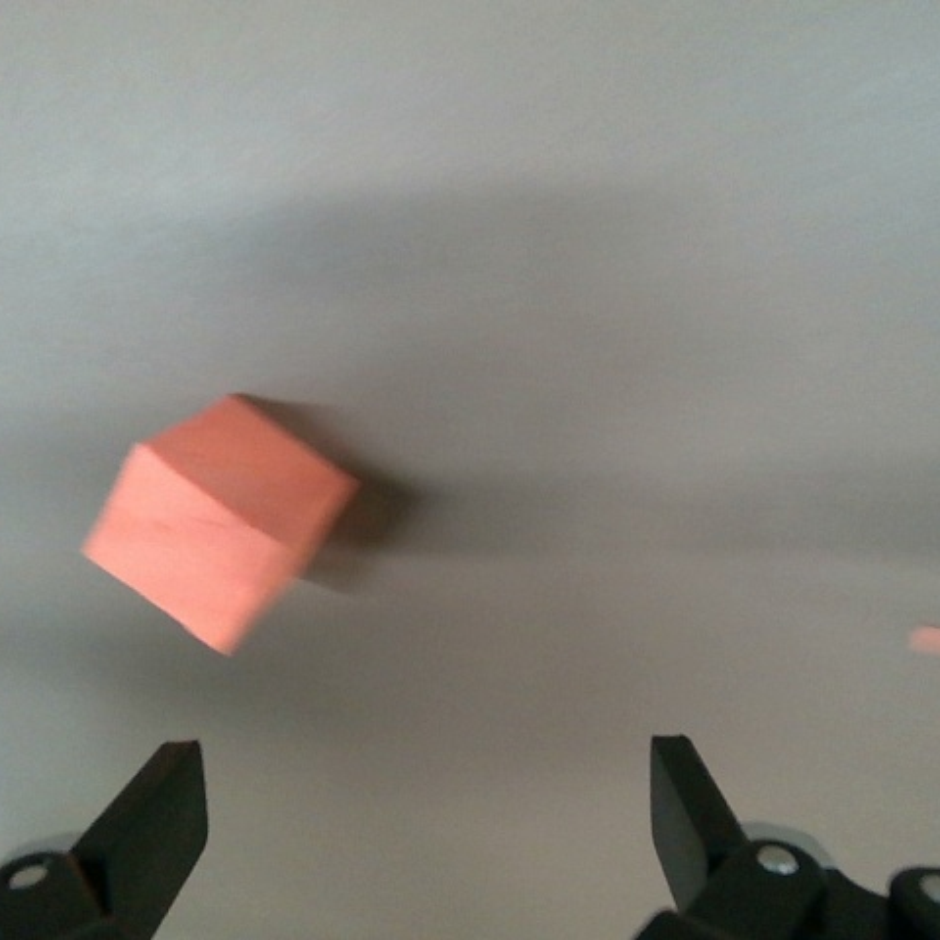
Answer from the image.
The alignment correction needed for the small matte orange foam-like cube at (220, 510) in the tool frame is 0.08 m left and 0.03 m up.
Measured along the approach axis, the fingertips are short of the small matte orange foam-like cube at (220, 510) by 0.11 m.
